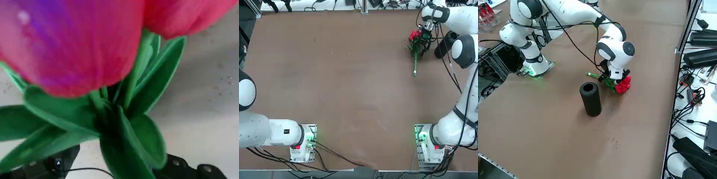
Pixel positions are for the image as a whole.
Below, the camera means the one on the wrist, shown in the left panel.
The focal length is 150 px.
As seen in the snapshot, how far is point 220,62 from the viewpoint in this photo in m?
0.13

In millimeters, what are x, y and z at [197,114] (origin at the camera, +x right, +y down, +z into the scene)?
(95, 29, 176)

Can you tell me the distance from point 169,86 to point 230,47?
2.36 inches

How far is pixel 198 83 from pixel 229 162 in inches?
8.07

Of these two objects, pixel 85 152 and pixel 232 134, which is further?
pixel 85 152

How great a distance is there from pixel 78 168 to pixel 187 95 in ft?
0.85

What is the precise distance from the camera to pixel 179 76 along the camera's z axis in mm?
143

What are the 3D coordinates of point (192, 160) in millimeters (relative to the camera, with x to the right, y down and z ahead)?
(126, 122, 252)

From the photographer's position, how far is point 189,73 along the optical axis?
14.0 cm

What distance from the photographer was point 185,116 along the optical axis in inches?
7.06

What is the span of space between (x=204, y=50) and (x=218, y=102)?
0.238 ft

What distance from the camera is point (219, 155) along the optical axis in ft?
0.78

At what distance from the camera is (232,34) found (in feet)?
0.37

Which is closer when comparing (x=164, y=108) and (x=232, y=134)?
(x=164, y=108)

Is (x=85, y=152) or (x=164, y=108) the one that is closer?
(x=164, y=108)

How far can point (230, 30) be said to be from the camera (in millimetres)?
111

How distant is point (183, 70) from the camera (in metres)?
0.14

